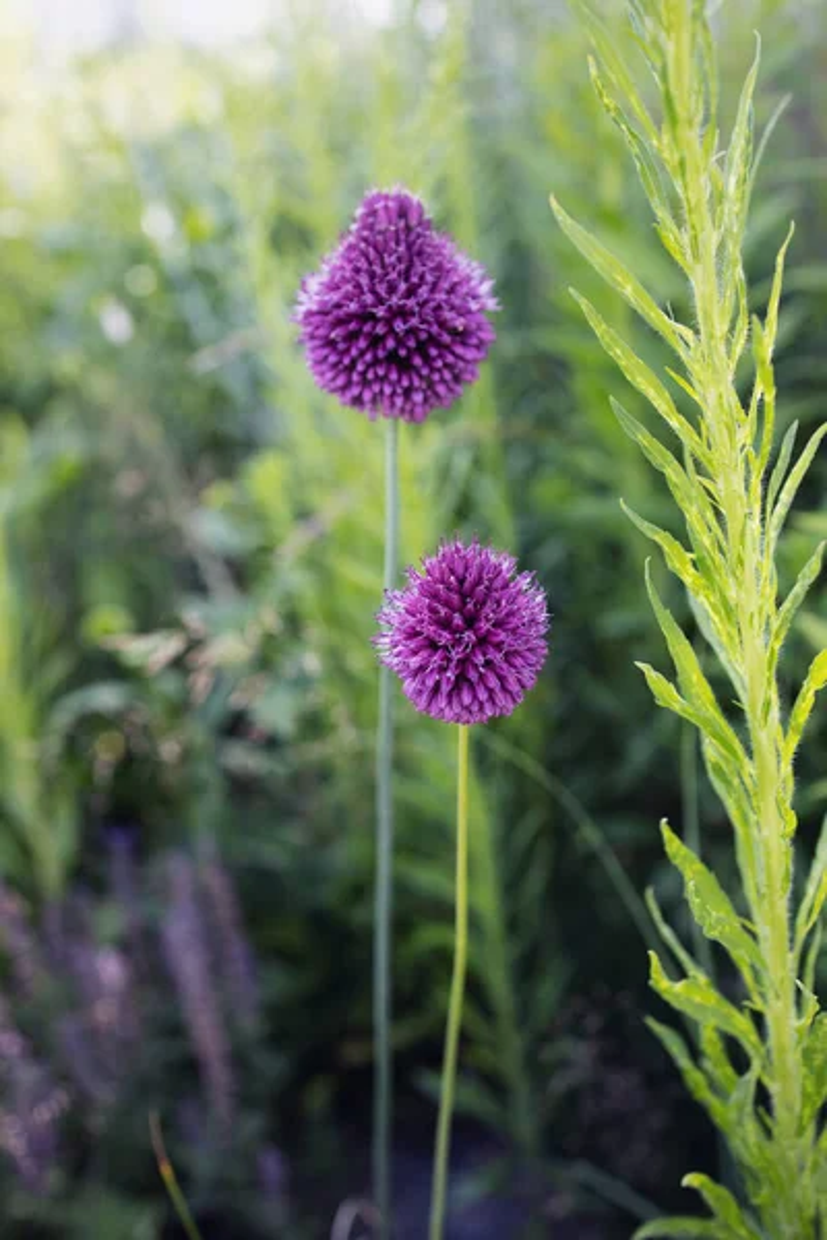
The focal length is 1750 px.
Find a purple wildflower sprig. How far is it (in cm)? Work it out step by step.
Position in the image: (395, 313)
Edge pixels: (393, 191), (400, 418)
Size in pixels = sqrt((400 - 393)**2 + (418 - 191)**2) = 227 px
Physical size ~ 4.3 cm
Depth = focal length * physical size / size in pixels = 1750 * 4.3 / 227 = 33.1 cm
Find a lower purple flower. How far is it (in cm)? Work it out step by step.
Position in the image: (466, 633)
Edge pixels: (449, 722), (480, 546)
Size in pixels = sqrt((480 - 449)**2 + (722 - 546)**2) = 179 px
Physical size ~ 3.0 cm
Depth = focal length * physical size / size in pixels = 1750 * 3.0 / 179 = 29.3 cm
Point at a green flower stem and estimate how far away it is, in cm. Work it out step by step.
Position in the image: (759, 672)
Edge pixels: (685, 11), (809, 1234)
Size in pixels = sqrt((809 - 685)**2 + (1234 - 11)**2) = 1229 px
Physical size ~ 18.2 cm
Depth = focal length * physical size / size in pixels = 1750 * 18.2 / 1229 = 25.9 cm
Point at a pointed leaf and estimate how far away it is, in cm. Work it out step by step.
Position in the image: (641, 379)
Edge pixels: (573, 290), (706, 459)
Size in pixels = sqrt((706 - 573)**2 + (459 - 290)**2) = 215 px
Physical size ~ 3.1 cm
Depth = focal length * physical size / size in pixels = 1750 * 3.1 / 215 = 25.2 cm
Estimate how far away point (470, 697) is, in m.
0.290
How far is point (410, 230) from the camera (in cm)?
33.1
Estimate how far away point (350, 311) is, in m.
0.328
